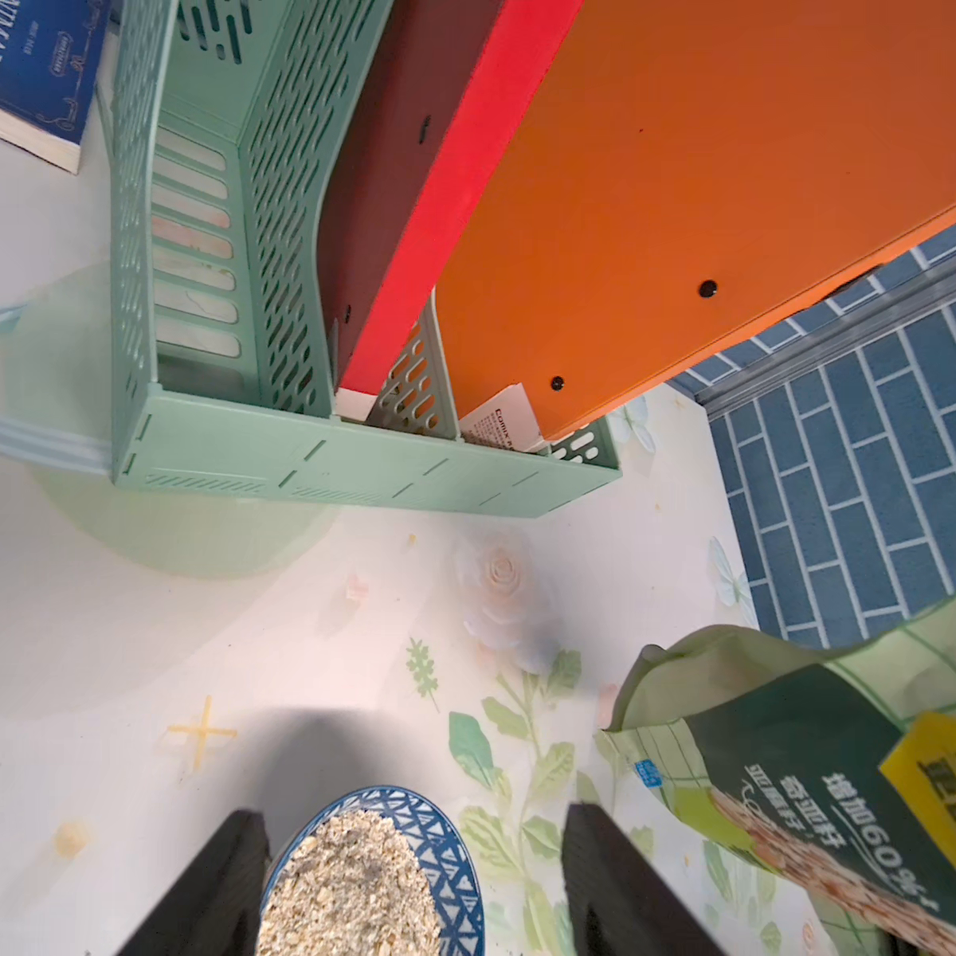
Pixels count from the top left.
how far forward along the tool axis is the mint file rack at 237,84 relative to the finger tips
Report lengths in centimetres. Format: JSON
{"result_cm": 37.1}
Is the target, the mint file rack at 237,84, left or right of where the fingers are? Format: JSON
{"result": "left"}
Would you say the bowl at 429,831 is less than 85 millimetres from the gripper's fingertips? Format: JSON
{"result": false}
